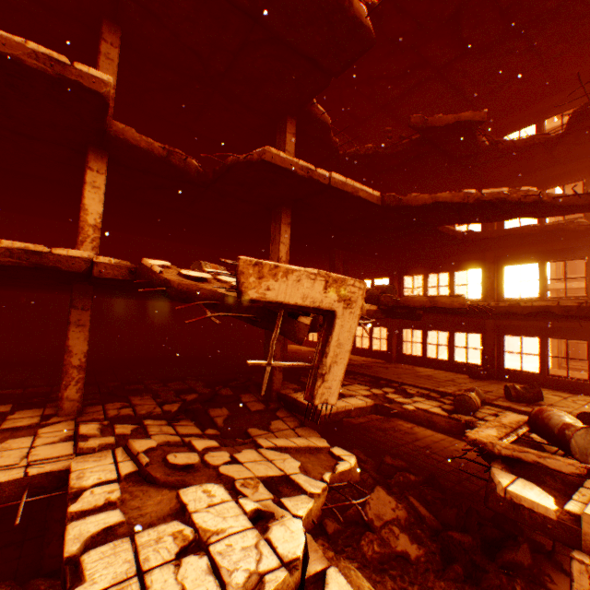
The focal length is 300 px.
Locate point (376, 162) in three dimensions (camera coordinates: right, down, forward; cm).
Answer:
(332, -538, 1200)

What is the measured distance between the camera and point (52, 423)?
566 centimetres

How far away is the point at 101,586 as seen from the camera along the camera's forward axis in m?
2.40

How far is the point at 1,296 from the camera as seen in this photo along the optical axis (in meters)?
11.1

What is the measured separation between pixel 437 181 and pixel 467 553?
1300 centimetres

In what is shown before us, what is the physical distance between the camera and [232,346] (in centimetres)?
1641

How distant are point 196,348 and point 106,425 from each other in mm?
9717

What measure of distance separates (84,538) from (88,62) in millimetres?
10477

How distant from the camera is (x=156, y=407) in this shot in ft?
22.9

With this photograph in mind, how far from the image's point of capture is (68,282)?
21.2 feet

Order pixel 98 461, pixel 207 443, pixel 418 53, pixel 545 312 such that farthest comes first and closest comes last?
pixel 418 53 > pixel 545 312 > pixel 207 443 > pixel 98 461

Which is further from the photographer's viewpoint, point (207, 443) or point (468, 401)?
point (468, 401)

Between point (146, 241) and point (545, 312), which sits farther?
point (146, 241)

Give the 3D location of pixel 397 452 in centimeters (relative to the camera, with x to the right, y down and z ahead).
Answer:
(417, 637, 1196)

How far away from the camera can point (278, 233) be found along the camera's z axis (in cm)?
927

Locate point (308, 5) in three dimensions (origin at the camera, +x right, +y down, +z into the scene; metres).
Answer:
(0.28, -6.03, 6.14)

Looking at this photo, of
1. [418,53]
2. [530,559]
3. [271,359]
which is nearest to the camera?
[271,359]

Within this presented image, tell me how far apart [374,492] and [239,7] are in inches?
453

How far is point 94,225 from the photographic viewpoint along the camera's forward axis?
6406 mm

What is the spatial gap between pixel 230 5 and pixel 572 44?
445 inches

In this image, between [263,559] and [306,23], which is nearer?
[263,559]

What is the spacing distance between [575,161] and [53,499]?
18.7m

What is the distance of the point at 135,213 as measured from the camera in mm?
10641
